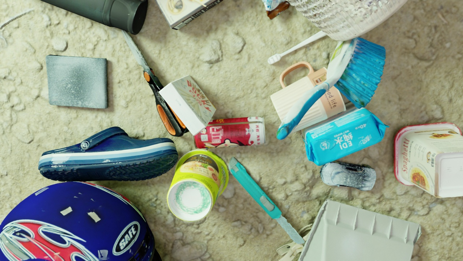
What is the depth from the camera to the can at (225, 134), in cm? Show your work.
Edge pixels: (193, 136), (264, 132)
Physical span parallel to the image plane ≈ 13.4 cm
Span in the image = sqrt((264 - 193)^2 + (136 - 132)^2) = 71 px
Focal length ≈ 330 px
Distance from the camera = focal length * physical span / span in the image = 330 * 13.4 / 71 = 62.3 cm
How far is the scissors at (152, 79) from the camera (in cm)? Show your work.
Edge pixels: (121, 31), (181, 135)
Physical span parallel to the image plane ≈ 21.9 cm
Span in the image = sqrt((181 - 121)^2 + (135 - 31)^2) = 120 px
Distance from the camera = focal length * physical span / span in the image = 330 * 21.9 / 120 = 60.2 cm
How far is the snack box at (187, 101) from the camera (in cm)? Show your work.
Edge pixels: (170, 82), (206, 127)
Physical span parallel to the image plane ≈ 9.6 cm
Span in the image = sqrt((206 - 170)^2 + (127 - 82)^2) = 58 px
Distance from the camera = focal length * physical span / span in the image = 330 * 9.6 / 58 = 54.6 cm
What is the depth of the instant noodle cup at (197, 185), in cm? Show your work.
Edge pixels: (215, 154), (174, 215)
Physical span parallel to the image plane ≈ 13.7 cm
Span in the image = sqrt((215 - 174)^2 + (215 - 154)^2) = 73 px
Distance from the camera = focal length * physical span / span in the image = 330 * 13.7 / 73 = 61.9 cm
